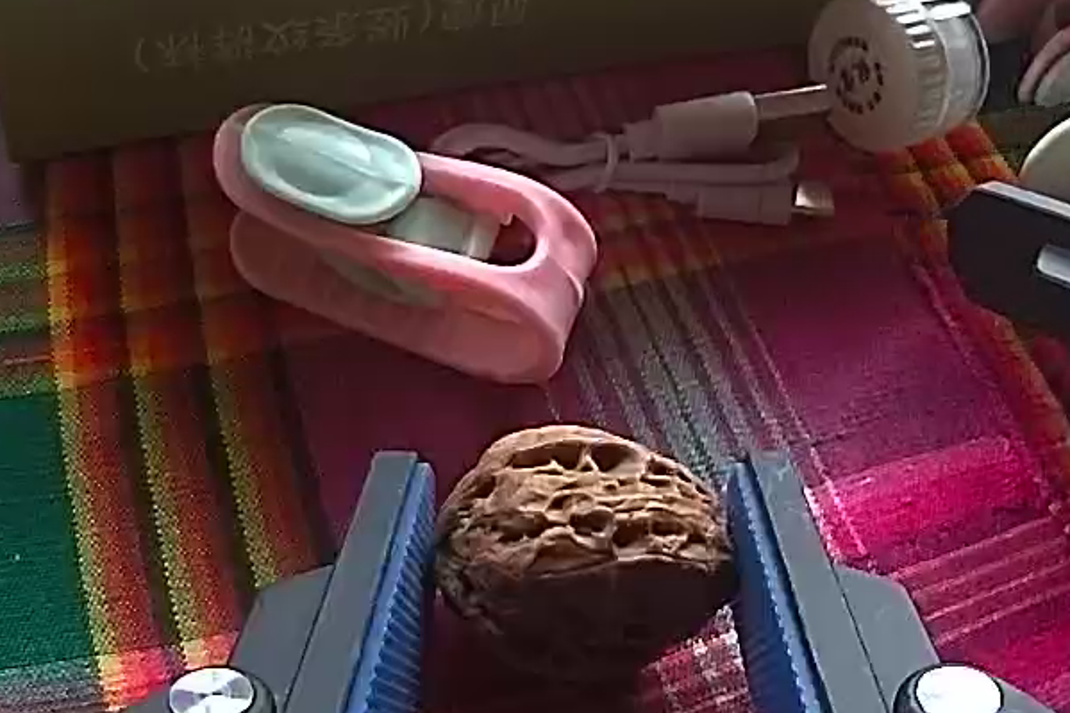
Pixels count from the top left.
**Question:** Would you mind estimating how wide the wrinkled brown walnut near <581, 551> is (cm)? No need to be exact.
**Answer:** 3cm

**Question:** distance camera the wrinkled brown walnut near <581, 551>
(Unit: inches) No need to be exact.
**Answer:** 4in

